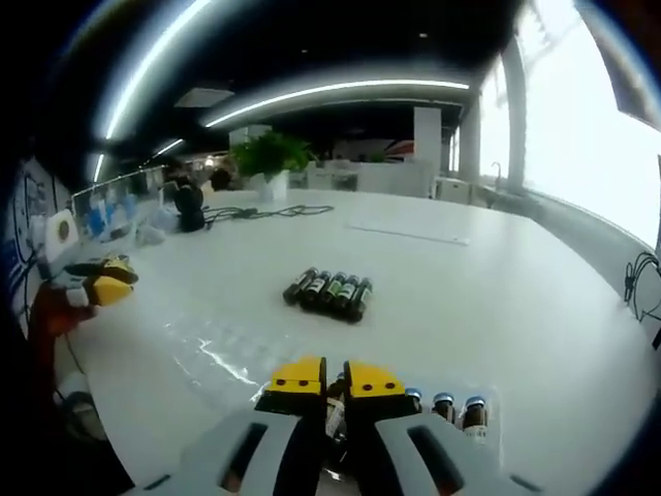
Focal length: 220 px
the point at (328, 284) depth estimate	0.27 metres
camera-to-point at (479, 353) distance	0.17 metres
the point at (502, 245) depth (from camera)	0.44 metres
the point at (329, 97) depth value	4.03 metres
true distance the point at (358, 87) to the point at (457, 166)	3.00 metres
